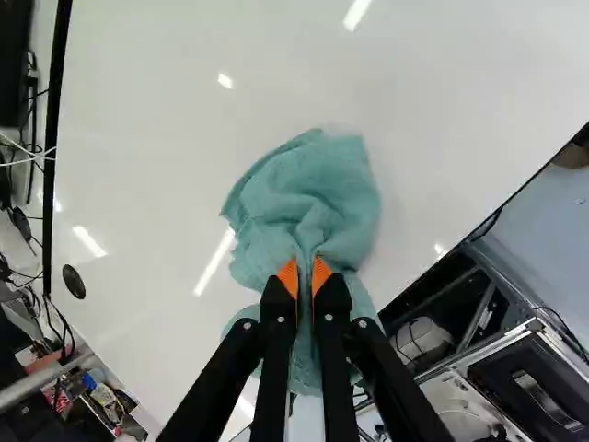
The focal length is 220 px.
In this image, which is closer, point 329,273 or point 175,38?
point 329,273

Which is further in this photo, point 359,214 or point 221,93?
point 221,93

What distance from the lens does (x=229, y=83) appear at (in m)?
0.236

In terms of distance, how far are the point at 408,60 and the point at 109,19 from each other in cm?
37.6

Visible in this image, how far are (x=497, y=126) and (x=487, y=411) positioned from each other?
0.571 meters

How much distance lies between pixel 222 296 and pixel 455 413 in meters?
0.536

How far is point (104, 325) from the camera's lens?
1.633 ft

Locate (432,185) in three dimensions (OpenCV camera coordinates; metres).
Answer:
(0.114, -0.039, 0.194)

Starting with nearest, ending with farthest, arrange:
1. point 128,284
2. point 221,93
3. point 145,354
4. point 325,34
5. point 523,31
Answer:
point 523,31, point 325,34, point 221,93, point 128,284, point 145,354

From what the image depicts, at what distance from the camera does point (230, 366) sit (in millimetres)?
101

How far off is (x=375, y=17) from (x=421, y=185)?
14.3 centimetres

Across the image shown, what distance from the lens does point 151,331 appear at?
42.4 centimetres

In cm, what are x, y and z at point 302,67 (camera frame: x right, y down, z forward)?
(-0.1, -15.3, 20.6)

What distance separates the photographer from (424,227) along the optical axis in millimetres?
205

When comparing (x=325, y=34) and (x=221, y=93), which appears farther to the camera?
(x=221, y=93)

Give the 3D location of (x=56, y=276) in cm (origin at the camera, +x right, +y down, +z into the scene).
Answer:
(-61.0, 11.6, 53.0)

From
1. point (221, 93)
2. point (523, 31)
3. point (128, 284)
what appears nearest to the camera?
point (523, 31)

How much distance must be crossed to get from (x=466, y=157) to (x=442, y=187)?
2.9cm

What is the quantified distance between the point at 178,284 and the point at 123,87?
0.292m

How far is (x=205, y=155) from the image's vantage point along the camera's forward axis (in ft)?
0.888

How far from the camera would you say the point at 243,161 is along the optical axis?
0.835ft

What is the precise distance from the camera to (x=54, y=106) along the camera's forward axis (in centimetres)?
36.6

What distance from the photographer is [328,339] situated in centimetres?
11.5
